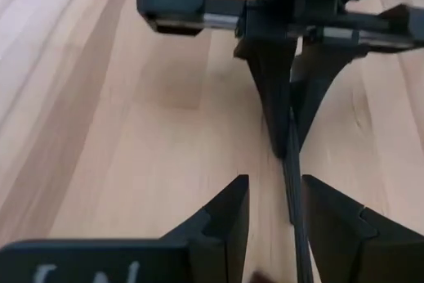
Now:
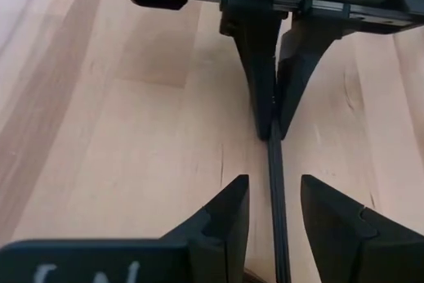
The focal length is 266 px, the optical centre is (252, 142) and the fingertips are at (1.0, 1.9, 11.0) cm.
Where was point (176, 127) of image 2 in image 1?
[193, 145]
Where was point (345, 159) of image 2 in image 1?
[355, 175]
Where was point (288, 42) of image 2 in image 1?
[301, 64]
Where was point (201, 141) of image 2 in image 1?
[218, 158]
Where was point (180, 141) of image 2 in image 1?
[198, 157]
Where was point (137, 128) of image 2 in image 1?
[156, 148]
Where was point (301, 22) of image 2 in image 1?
[313, 47]
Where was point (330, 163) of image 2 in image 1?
[341, 179]
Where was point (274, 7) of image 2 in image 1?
[288, 35]
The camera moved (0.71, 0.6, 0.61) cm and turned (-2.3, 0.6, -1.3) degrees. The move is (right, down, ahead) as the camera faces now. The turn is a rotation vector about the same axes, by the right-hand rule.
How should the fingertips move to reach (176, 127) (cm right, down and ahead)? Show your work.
Match in image 1: (193, 145)
Lens distortion: small
Corrected for the turn = (193, 145) rotated by (2.3, -0.6, 1.3) degrees = (190, 133)
Parallax in x = 190 − 176 = 14 px
Pixels from centre = 190 − 252 = -62 px
Depth = (focal length × move right − pixels from centre × move ahead) / parallax = (266 × 0.71 − (-62) × 0.61) / 14 = (188.86 − (-37.82)) / 14 = 226.68 / 14 = 16.2 cm
Right of the camera = (x − centre x) × depth / focal length = (176 − 252) × 16.2 / 266 = -4.6 cm
Down from the camera = (y − centre y) × depth / focal length = (127 − 142) × 16.2 / 266 = -0.9 cm
Offset = (right, down, depth) − fingertips = (-4.6, -0.9, 16.2) − (1.0, 1.9, 11.0) = (-5.6, -2.8, 5.2) cm
Is that point where the fingertips would close? no
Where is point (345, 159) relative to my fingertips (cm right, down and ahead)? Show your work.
Match in image 1: (355, 175)
Lens distortion: small
Corrected for the turn = (355, 175) rotated by (2.3, -0.6, 1.3) degrees = (351, 166)
Parallax in y = 166 − 159 = 7 px, too small to triangulate
Estimated depth ≈ 18.3 cm
Right of the camera = (x − centre x) × depth / focal length = (345 − 252) × 18.3 / 266 = 6.4 cm
Down from the camera = (y − centre y) × depth / focal length = (159 − 142) × 18.3 / 266 = 1.2 cm
Offset = (right, down, depth) − fingertips = (6.4, 1.2, 18.3) − (1.0, 1.9, 11.0) = (5.4, -0.7, 7.3) cm
Is that point where the fingertips would close? no
